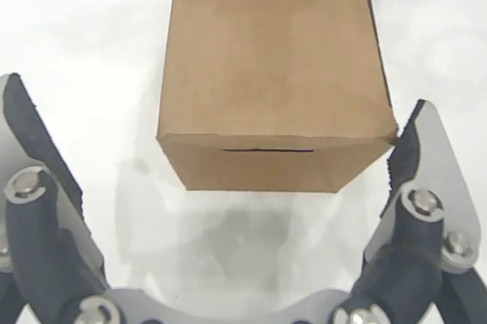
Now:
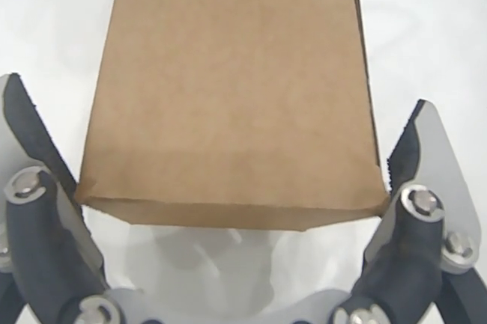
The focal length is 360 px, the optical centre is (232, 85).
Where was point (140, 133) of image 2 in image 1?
[223, 80]
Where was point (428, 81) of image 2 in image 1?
[461, 68]
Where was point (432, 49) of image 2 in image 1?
[465, 40]
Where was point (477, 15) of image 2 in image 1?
out of view
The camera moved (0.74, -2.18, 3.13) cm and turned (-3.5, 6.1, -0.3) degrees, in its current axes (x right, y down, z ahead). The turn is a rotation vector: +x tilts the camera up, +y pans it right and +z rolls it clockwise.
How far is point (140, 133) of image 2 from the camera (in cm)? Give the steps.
Same point in image 1: (223, 80)
Lens distortion: small
Corrected for the turn = (223, 80) rotated by (3.5, -6.1, 0.3) degrees = (184, 58)
Shift in y = 58 - 133 = -75 px
Pixels from centre = 58 - 85 = -27 px
Depth = (focal length × move down - pixels from centre × move ahead) / shift = (360 × (-2.18) - (-27) × 3.13) / (-75) = (-784.8 - (-84.51)) / (-75) = -700.29 / (-75) = 9.3 cm
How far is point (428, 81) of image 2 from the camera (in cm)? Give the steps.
Same point in image 1: (461, 68)
Lens distortion: too large to triangulate
Estimated depth ≈ 20.8 cm
